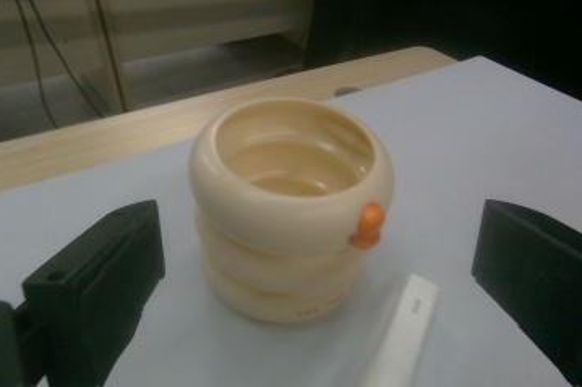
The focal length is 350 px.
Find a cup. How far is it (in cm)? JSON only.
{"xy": [292, 172], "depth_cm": 22.2}
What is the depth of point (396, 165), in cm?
32.5
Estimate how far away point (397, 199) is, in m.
0.292
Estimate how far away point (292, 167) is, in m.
0.221
